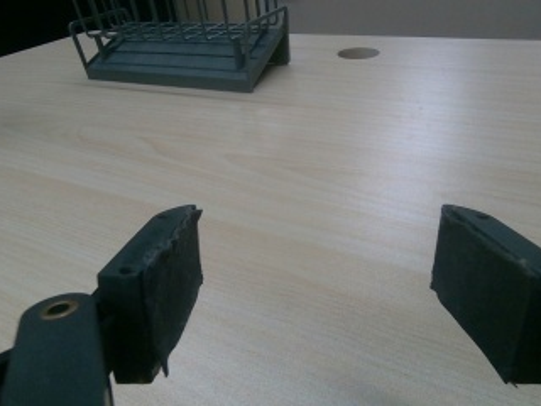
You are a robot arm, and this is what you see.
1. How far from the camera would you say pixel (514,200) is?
Around 199 mm.
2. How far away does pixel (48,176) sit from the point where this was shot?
About 265 mm from the camera.
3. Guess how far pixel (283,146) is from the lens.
Its depth is about 270 mm.
